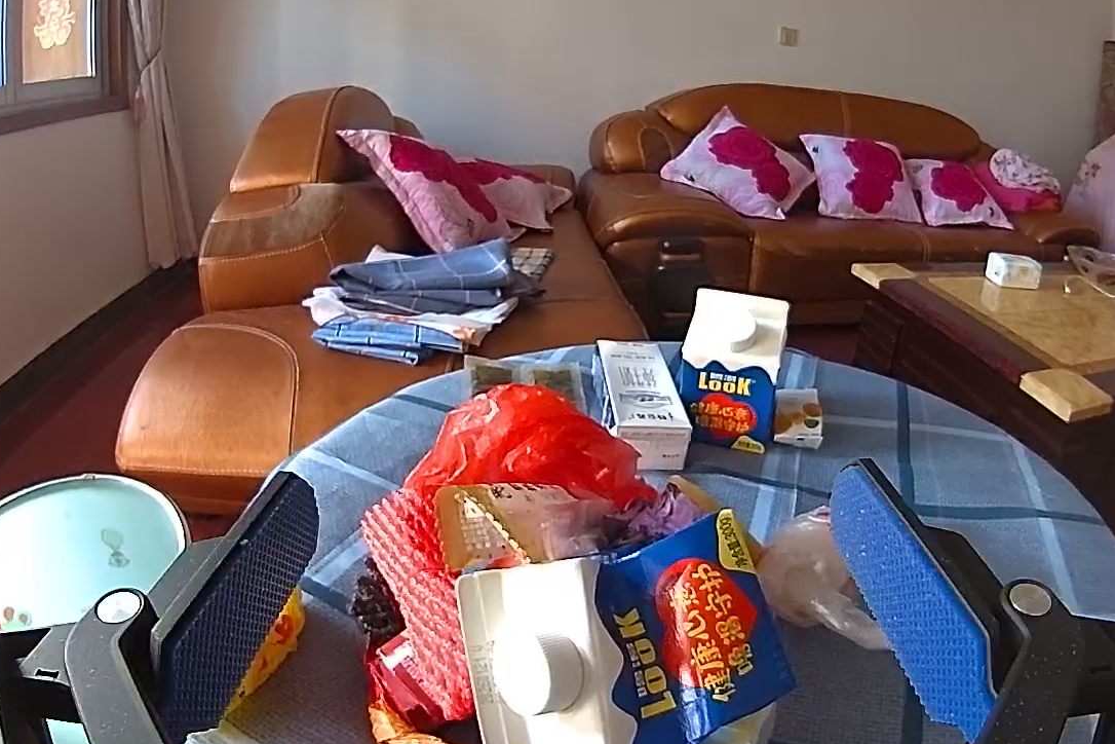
Along the camera's viewing axis, the red plastic bag @ x=515, y=433 is 272 mm out.
The segment joining the small box @ x=1006, y=270 and the white box @ x=641, y=409 has a length of 1379 mm.
Based on the photo, the length of the milk carton @ x=738, y=335 is estimated at 114 mm.
The milk carton @ x=738, y=335 measures 72 mm across.
The depth of the milk carton @ x=738, y=335 is 432 mm.
When the white box @ x=641, y=409 and the small box @ x=1006, y=270 are compared by distance to the camera, the closer is the white box.
